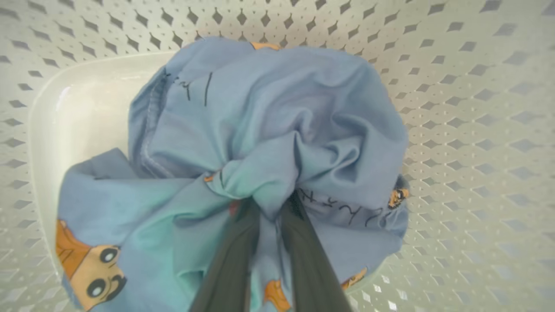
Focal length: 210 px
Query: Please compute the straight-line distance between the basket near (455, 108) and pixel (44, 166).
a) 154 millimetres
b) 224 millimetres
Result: b
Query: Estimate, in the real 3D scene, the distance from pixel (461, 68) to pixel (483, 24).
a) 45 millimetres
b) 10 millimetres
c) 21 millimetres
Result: c
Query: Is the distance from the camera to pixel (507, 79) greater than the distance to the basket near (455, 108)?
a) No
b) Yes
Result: a
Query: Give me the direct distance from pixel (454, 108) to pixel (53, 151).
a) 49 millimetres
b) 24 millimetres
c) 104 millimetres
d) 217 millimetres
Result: d
